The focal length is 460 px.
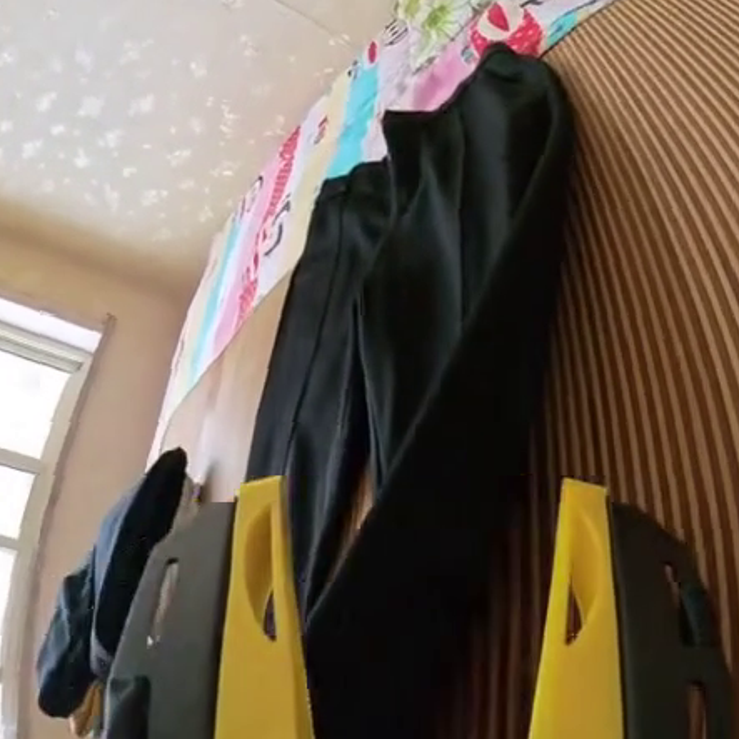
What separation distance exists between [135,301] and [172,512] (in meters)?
1.53

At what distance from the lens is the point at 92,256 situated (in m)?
1.80

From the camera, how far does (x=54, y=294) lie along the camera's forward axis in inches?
67.99

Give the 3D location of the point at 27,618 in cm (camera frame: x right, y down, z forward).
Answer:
(-127.8, 79.6, 126.7)

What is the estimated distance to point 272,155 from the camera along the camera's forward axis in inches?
55.28

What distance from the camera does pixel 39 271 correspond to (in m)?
1.72

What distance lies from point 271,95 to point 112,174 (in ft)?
2.19

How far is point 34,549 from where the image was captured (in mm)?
1385

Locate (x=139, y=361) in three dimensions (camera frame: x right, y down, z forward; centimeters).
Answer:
(-95.4, -7.1, 184.0)

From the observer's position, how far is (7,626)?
4.046 feet

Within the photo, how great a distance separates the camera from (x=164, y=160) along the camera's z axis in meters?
1.44

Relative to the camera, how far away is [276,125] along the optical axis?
1.31 metres

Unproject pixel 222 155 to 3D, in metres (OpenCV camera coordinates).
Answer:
(-0.467, -0.695, 1.417)

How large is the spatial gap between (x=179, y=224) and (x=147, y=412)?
0.74 meters

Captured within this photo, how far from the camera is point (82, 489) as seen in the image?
154.9cm
